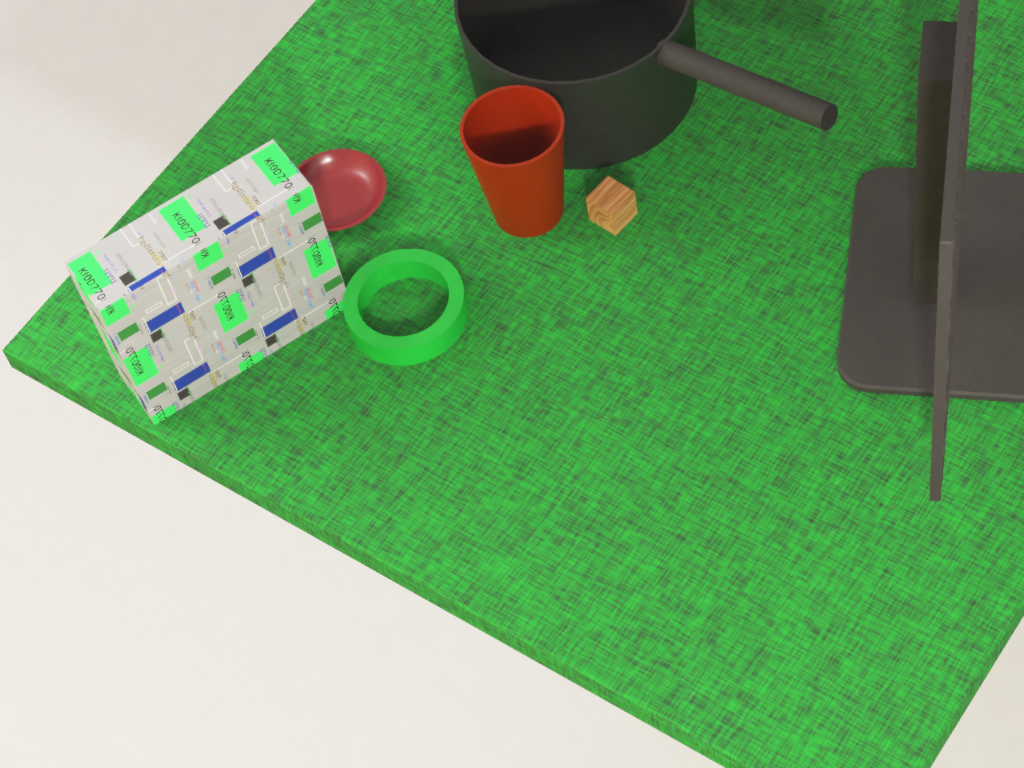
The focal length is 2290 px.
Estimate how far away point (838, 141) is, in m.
1.93
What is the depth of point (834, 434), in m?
1.77
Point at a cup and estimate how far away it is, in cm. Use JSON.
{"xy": [515, 139], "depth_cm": 190.4}
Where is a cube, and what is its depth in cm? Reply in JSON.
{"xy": [611, 205], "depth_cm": 188.5}
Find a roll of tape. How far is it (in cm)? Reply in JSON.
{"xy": [398, 270], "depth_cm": 189.8}
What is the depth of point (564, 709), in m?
2.53
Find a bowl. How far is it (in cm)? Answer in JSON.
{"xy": [345, 186], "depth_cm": 196.5}
